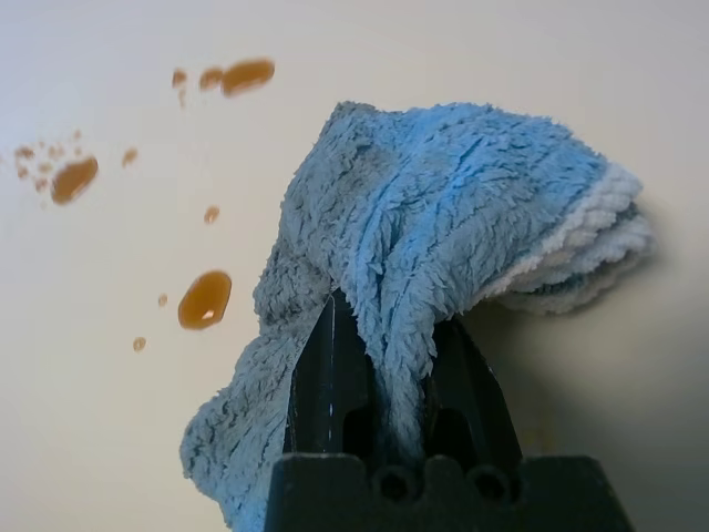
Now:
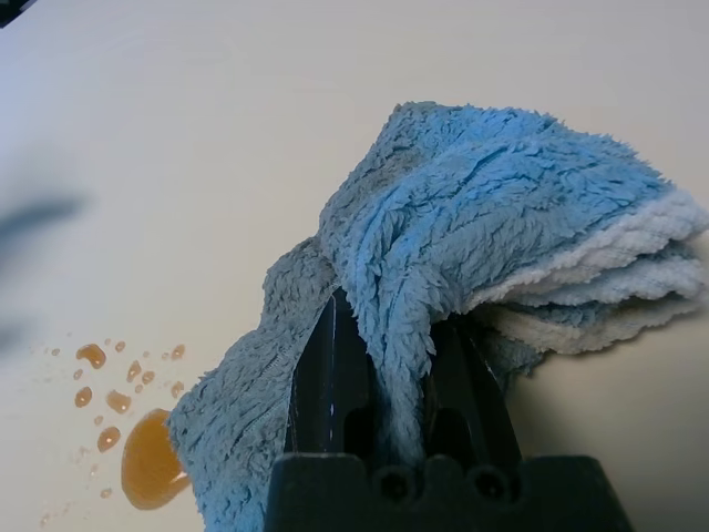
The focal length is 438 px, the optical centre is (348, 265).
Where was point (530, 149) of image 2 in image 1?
moved
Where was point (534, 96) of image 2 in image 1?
out of view
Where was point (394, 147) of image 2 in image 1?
moved
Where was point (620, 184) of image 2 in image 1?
moved
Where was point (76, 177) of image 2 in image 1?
out of view
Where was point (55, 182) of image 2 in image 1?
out of view
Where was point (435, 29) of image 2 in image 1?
out of view
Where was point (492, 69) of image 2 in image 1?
out of view
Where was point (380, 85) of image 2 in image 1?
out of view
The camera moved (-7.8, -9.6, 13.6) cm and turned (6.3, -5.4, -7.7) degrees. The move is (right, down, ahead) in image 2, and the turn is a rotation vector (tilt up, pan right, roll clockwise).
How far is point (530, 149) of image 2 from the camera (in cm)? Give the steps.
In image 1: it moved, so can't triangulate
Depth by eye ≈ 9.8 cm
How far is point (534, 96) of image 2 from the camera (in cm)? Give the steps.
In image 1: out of view, so can't triangulate
Depth by eye ≈ 16.6 cm
